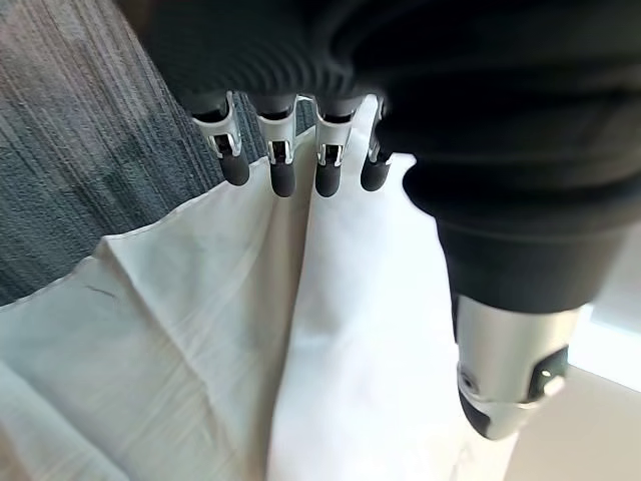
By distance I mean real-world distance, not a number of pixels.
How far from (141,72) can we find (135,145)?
123 mm

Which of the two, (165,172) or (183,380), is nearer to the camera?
(183,380)

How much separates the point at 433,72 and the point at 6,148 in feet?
2.039

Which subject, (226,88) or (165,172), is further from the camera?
(165,172)

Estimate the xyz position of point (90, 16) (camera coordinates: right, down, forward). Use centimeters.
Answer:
(-35.5, -36.6, 46.8)

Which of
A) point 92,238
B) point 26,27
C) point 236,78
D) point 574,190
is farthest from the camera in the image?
point 92,238

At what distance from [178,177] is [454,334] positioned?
673 millimetres

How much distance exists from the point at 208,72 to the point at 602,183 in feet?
0.310

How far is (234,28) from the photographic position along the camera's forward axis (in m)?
0.070

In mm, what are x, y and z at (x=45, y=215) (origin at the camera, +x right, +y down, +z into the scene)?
(-447, -68, 500)

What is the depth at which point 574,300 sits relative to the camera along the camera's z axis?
74 millimetres

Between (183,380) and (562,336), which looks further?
(183,380)

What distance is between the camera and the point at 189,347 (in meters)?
0.234

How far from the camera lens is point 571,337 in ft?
0.298

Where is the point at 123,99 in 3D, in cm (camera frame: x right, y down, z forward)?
(-34.4, -27.0, 53.4)

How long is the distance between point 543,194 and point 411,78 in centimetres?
3.6

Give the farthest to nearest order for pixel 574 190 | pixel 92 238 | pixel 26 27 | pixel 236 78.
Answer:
pixel 92 238
pixel 26 27
pixel 236 78
pixel 574 190

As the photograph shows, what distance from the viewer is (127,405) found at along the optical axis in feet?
0.669

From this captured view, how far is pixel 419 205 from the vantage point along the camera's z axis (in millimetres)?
80

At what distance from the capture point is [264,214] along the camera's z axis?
0.321 meters

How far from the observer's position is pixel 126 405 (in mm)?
204

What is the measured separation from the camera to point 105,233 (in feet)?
1.884

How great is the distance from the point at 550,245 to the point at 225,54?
0.284ft
